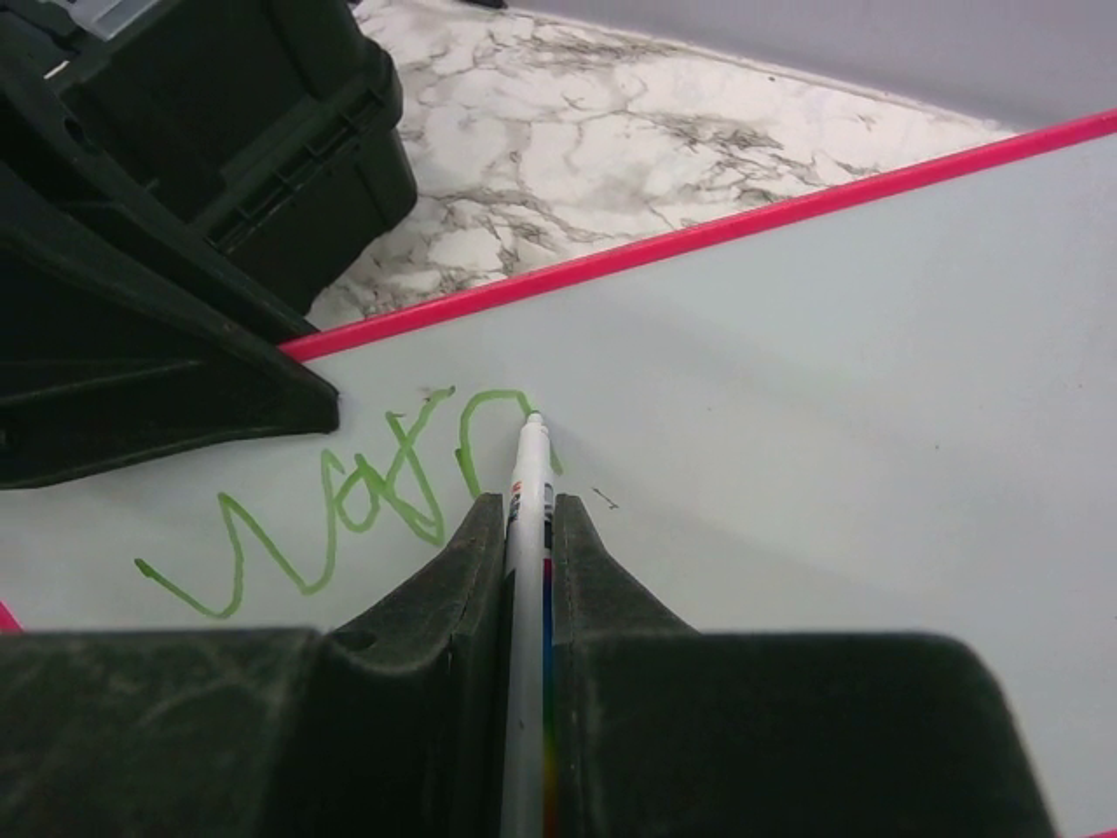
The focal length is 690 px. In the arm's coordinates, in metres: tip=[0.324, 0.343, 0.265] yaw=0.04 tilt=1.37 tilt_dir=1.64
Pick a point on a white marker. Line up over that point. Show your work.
White marker: pixel (533, 480)
Going straight down, the gripper lands at: (535, 513)
Error right in the image ≈ 0.000 m
Error up in the image ≈ 0.007 m
Image right, in the arm's axes = (cos(yaw), sin(yaw)) = (cos(0.04), sin(0.04)) = (0.999, 0.040)
Image up, in the arm's axes = (-sin(yaw), cos(yaw)) = (-0.040, 0.999)
Move = error right * image right + error up * image up = 0.000 * (0.999, 0.040) + 0.007 * (-0.040, 0.999) = (0.000, 0.007) m
Target = tip + move = (0.324, 0.343) + (0.000, 0.007) = (0.324, 0.350) m
Distance to move = sqrt(0.000^2 + 0.007^2) = 0.007 m
Lined up to begin with (within 0.02 m)? 0.007 < 0.02, so yes
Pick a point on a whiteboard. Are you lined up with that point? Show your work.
Whiteboard: pixel (840, 419)
Going straight down, the gripper lands at: (535, 513)
Error right in the image ≈ 0.083 m
Error up in the image ≈ 0.041 m
Image right, in the arm's axes = (cos(yaw), sin(yaw)) = (cos(0.04), sin(0.04)) = (0.999, 0.040)
Image up, in the arm's axes = (-sin(yaw), cos(yaw)) = (-0.040, 0.999)
Move = error right * image right + error up * image up = 0.083 * (0.999, 0.040) + 0.041 * (-0.040, 0.999) = (0.081, 0.044) m
Target = tip + move = (0.324, 0.343) + (0.081, 0.044) = (0.405, 0.387) m
Distance to move = sqrt(0.081^2 + 0.044^2) = 0.092 m
Lined up (within 0.02 m)? 0.092 >= 0.02, so no
